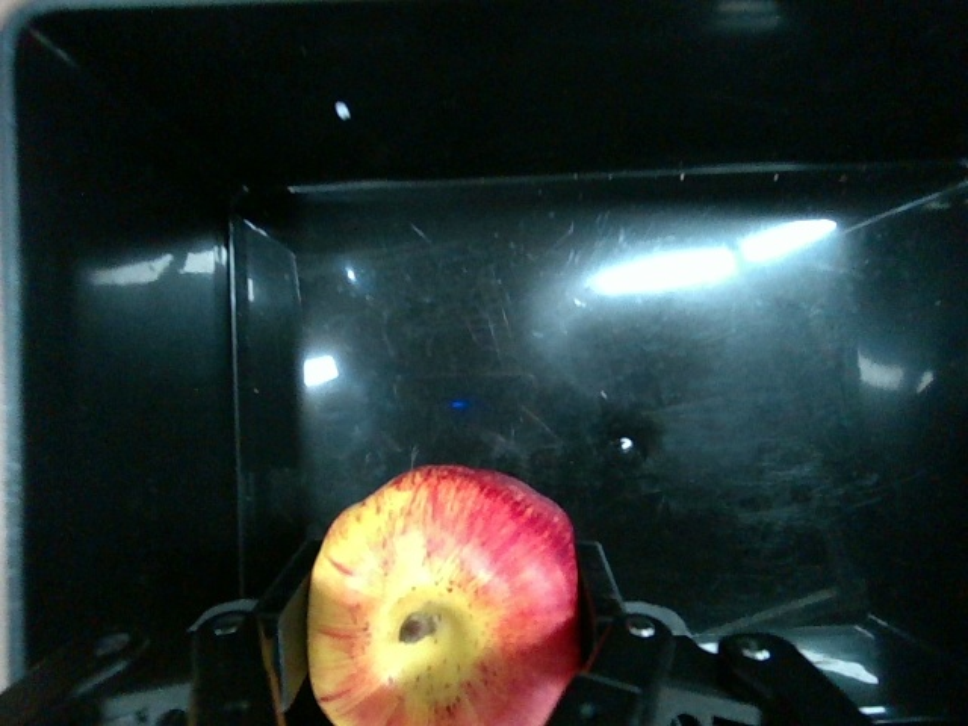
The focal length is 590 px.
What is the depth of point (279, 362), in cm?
22.5
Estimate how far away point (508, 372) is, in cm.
22.6
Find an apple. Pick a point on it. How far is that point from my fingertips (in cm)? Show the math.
Where the fingertips would meet: at (452, 591), depth: about 16.4 cm
Apple: at (442, 623), depth: about 12.4 cm
Forward = object depth - fingertip depth = 12.4 - 16.4 = -4.0 cm
Right of the fingertips: about 0.0 cm
Down from the fingertips: about -0.8 cm
Total distance = sqrt(forward^2 + right^2 + down^2) = sqrt((-4.0)^2 + 0.0^2 + (-0.8)^2) = 4.1 cm
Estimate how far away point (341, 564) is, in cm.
12.9
